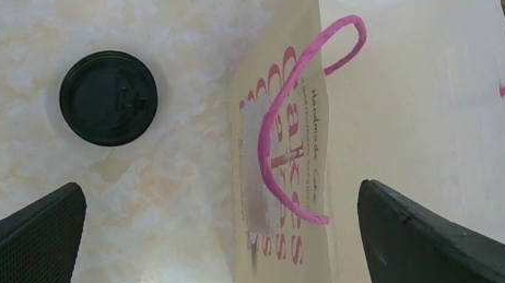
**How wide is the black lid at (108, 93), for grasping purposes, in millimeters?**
About 92 mm.

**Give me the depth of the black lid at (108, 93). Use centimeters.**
About 46.5 cm.

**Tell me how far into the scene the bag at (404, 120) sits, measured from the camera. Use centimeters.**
About 25.5 cm.

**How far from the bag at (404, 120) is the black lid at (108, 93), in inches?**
About 11.7 in.

